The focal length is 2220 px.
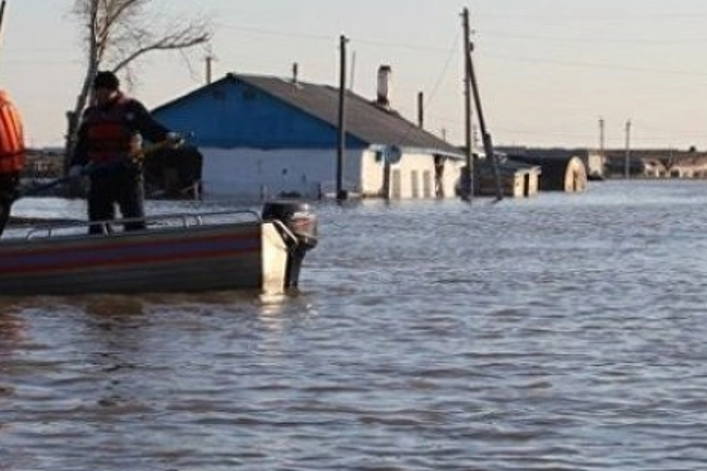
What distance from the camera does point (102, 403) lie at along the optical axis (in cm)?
1124

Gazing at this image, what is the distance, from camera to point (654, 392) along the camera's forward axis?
12042 mm

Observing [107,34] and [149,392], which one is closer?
[149,392]

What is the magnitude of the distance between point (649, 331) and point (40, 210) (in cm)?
3680

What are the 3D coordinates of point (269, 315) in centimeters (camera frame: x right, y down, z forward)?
(-66, 63, 1758)

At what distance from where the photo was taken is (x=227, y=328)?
16.1 metres

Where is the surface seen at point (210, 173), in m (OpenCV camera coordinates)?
(-4.65, -2.00, 72.21)

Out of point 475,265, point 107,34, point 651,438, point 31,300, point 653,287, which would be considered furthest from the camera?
point 107,34

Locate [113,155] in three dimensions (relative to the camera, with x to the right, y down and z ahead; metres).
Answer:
(-2.07, -0.69, 19.07)

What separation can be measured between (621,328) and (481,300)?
354 centimetres

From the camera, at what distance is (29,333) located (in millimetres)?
15460

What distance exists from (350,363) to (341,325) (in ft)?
10.6

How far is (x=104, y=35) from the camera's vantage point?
6351 cm

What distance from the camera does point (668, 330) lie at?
55.0 ft

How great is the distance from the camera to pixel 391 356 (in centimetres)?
1417

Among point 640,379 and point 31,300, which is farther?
point 31,300

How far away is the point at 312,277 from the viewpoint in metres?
23.5

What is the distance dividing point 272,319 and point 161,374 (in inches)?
174

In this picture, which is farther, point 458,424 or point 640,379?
point 640,379

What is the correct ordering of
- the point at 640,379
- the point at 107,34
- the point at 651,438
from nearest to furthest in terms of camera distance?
1. the point at 651,438
2. the point at 640,379
3. the point at 107,34

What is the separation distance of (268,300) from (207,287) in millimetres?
533

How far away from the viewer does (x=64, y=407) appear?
36.3 feet

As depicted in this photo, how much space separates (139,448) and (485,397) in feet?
8.92
